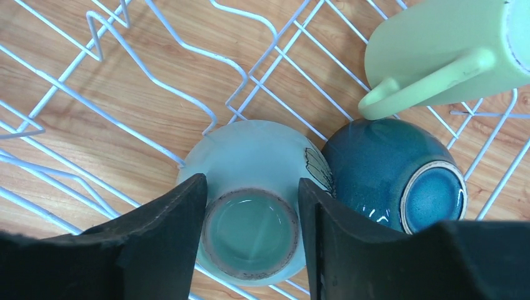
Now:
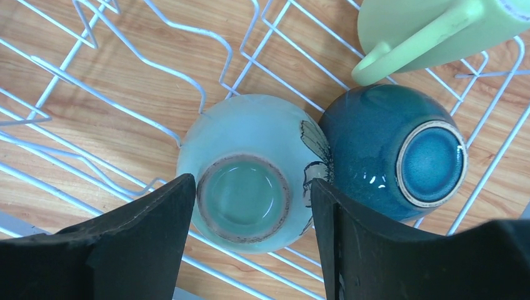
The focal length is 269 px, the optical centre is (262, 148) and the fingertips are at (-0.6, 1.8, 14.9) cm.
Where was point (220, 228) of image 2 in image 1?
[226, 265]
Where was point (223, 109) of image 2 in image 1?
[228, 133]
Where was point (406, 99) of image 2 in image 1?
[411, 136]
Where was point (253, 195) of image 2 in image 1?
[261, 230]
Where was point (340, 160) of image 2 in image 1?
[343, 193]
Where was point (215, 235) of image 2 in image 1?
[221, 272]
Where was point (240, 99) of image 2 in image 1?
[246, 125]
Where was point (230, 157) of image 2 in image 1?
[237, 191]
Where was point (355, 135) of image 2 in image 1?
[360, 169]
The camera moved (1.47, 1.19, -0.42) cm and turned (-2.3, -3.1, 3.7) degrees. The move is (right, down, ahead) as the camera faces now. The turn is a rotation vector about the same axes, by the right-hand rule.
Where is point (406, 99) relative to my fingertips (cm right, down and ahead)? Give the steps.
Match in image 1: (411, 136)
Lens distortion: small
Corrected for the turn = (411, 136) rotated by (2.3, 3.1, -3.7) degrees = (430, 114)
Parallax in x = 430 - 406 = 24 px
Pixels from centre = 430 - 262 = 168 px
Depth = (focal length * move right - pixels from centre * move ahead) / parallax = (269 * 1.47 - 168 * (-0.42)) / 24 = (395.43 - (-70.56)) / 24 = 465.99 / 24 = 19.4 cm
Right of the camera = (x - centre x) * depth / focal length = (406 - 262) * 19.4 / 269 = 10.4 cm
Down from the camera = (y - centre y) * depth / focal length = (99 - 148) * 19.4 / 269 = -3.5 cm
From the fingertips = (right, down, depth) - fingertips = (10.4, -3.5, 19.4) - (-0.6, 1.8, 14.9) = (11.0, -5.3, 4.5) cm
If I closed now, would that point be between the fingertips? no
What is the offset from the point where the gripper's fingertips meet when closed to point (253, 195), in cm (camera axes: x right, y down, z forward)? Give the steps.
Match in image 1: (261, 230)
Lens distortion: small
Corrected for the turn = (261, 230) rotated by (2.3, 3.1, -3.7) degrees = (280, 218)
Parallax in x = 280 - 253 = 27 px
Pixels from centre = 280 - 262 = 18 px
Depth = (focal length * move right - pixels from centre * move ahead) / parallax = (269 * 1.47 - 18 * (-0.42)) / 27 = (395.43 - (-7.56)) / 27 = 402.99 / 27 = 14.9 cm
Right of the camera = (x - centre x) * depth / focal length = (253 - 262) * 14.9 / 269 = -0.5 cm
Down from the camera = (y - centre y) * depth / focal length = (195 - 148) * 14.9 / 269 = 2.6 cm
From the fingertips = (right, down, depth) - fingertips = (-0.5, 2.6, 14.9) - (-0.6, 1.8, 14.9) = (0.1, 0.8, 0.0) cm
If I closed now, would that point be between the fingertips? yes
